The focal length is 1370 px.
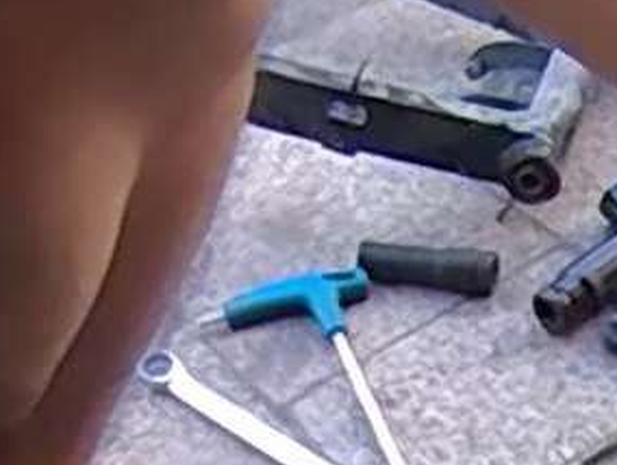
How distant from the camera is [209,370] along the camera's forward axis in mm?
727

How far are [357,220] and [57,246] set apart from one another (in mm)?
464

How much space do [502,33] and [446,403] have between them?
0.319m

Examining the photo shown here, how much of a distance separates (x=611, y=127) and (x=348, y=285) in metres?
0.219

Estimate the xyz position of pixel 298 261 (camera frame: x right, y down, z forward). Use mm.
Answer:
(-5, 17, 784)

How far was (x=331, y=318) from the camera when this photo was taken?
0.737 m

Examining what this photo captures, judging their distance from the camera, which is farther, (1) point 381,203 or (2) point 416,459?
(1) point 381,203

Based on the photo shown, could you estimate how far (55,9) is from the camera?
31.3 centimetres

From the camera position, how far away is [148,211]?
1.239ft

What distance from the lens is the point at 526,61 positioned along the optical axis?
86.2 centimetres

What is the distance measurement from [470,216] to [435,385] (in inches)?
5.48

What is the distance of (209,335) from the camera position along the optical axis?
74.4 cm

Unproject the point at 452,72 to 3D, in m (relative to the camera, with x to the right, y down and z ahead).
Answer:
(0.096, -0.107, 0.913)

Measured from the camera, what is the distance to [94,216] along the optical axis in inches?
13.95

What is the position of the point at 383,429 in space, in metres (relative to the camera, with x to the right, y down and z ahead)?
(0.037, 0.098, 0.679)

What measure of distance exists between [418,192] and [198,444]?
8.66 inches

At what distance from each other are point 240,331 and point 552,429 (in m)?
0.179

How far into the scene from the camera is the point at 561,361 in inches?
27.60

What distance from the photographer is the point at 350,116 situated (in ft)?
2.497
